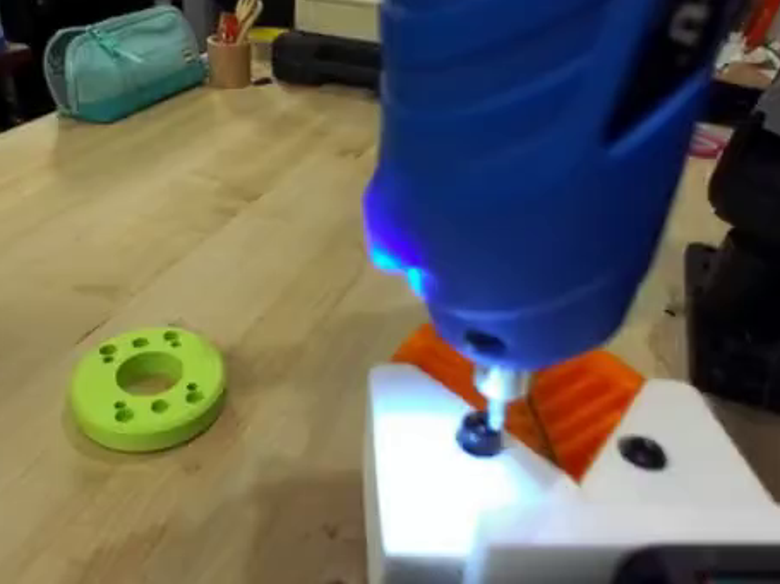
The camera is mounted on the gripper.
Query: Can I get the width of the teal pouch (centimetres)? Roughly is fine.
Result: 11 cm
